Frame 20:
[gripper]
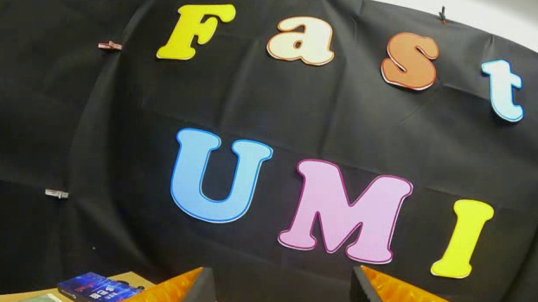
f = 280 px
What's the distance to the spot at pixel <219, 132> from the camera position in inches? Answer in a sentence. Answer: The spot at pixel <219, 132> sits 37.0 inches from the camera.
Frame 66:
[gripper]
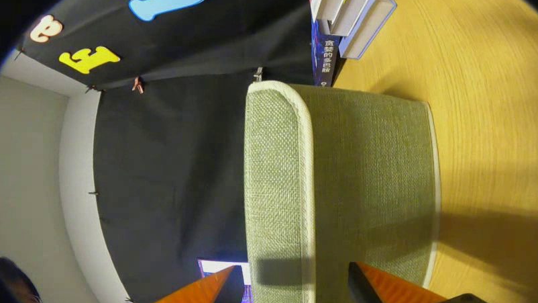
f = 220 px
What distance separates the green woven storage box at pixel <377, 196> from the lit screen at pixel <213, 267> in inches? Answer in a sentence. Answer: Between the green woven storage box at pixel <377, 196> and the lit screen at pixel <213, 267>, the distance is 37.6 inches.
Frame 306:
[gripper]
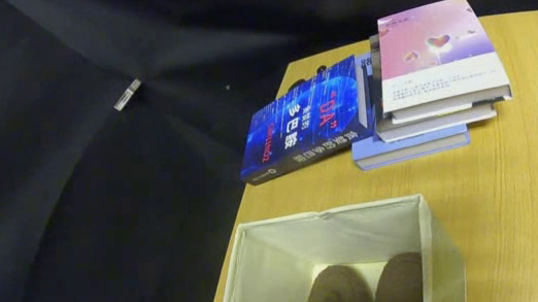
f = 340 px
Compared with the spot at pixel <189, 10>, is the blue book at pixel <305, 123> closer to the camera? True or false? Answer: True
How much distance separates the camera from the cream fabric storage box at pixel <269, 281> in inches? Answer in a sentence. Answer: The cream fabric storage box at pixel <269, 281> has a depth from the camera of 13.0 inches.
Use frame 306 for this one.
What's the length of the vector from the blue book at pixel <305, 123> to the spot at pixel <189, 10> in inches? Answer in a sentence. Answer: The straight-line distance between the blue book at pixel <305, 123> and the spot at pixel <189, 10> is 19.8 inches.
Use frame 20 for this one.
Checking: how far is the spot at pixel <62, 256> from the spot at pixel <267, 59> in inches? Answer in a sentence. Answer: Measured in 3D, the distance from the spot at pixel <62, 256> to the spot at pixel <267, 59> is 49.1 inches.
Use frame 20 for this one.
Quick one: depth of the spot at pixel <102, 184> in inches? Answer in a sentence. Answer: The spot at pixel <102, 184> has a depth from the camera of 41.2 inches.
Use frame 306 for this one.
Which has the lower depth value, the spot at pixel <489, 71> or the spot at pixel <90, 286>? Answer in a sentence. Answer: Of the spot at pixel <90, 286> and the spot at pixel <489, 71>, the one nearer the lens is the spot at pixel <489, 71>.
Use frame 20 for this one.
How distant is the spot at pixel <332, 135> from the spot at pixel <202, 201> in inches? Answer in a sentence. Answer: Going straight from the spot at pixel <202, 201> to the spot at pixel <332, 135> covers 18.9 inches.
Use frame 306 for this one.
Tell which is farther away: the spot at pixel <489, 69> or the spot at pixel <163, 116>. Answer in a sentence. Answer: Out of the spot at pixel <489, 69> and the spot at pixel <163, 116>, the one further from the camera is the spot at pixel <163, 116>.
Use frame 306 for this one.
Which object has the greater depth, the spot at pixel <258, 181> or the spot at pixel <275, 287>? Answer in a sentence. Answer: In terms of distance to the camera, between the spot at pixel <258, 181> and the spot at pixel <275, 287> the larger belongs to the spot at pixel <258, 181>.
